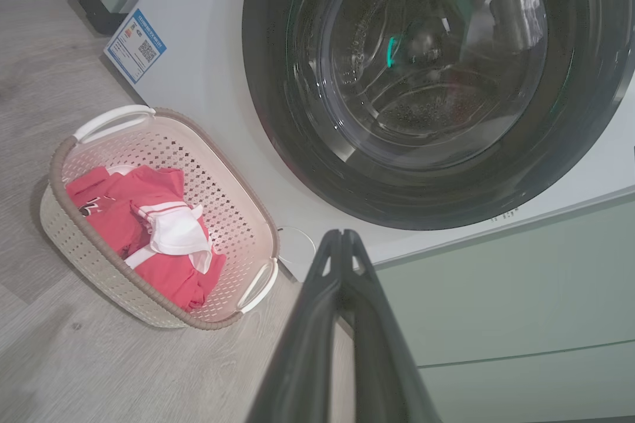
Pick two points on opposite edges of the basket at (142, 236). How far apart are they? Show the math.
Real size ≈ 26.0 cm
Endpoints: (90, 280), (230, 165)
Size in pixels = sqrt((230 - 90)^2 + (280 - 165)^2) = 181 px
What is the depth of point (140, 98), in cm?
54.7
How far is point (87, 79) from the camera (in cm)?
48.5
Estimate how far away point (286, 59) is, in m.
0.41
